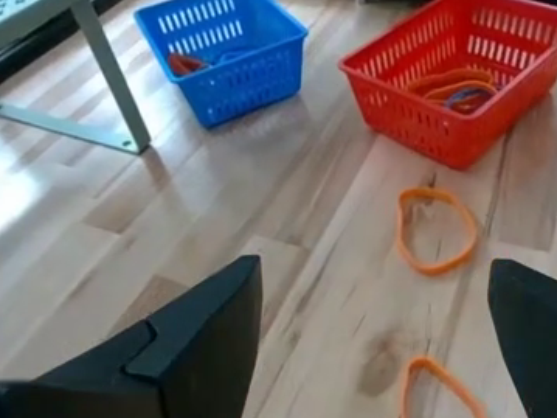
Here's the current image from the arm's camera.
Q: How much distance separates the camera from the point at (x=228, y=118)?
a) 42 cm
b) 70 cm
A: a
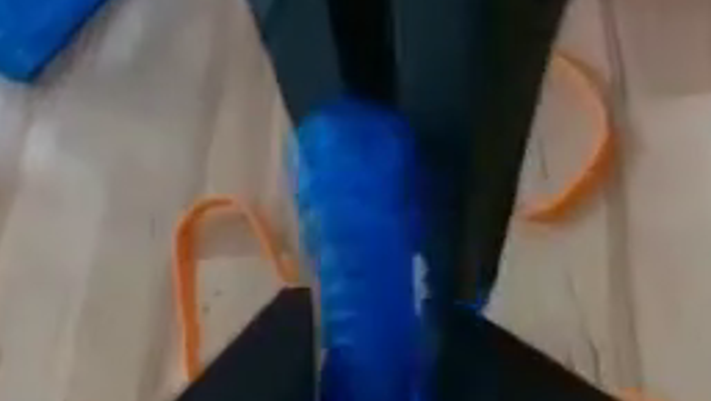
Q: How much distance separates the camera from the point at (x=540, y=9)?
a) 12 cm
b) 6 cm
A: a
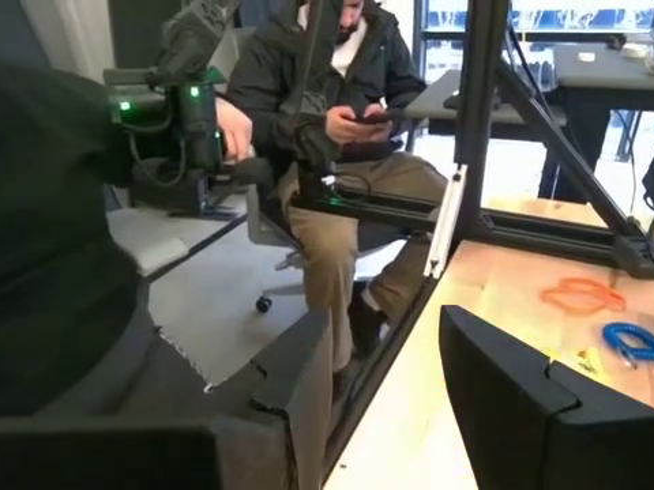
Q: How much distance separates the camera from the point at (x=349, y=470)?
a) 32 cm
b) 49 cm
A: a
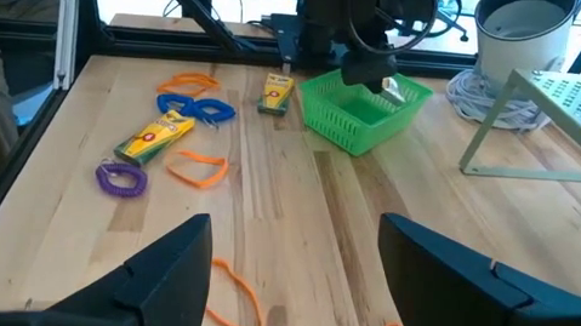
Q: How much distance separates the camera from the point at (x=358, y=235)?
a) 27 cm
b) 39 cm
A: b
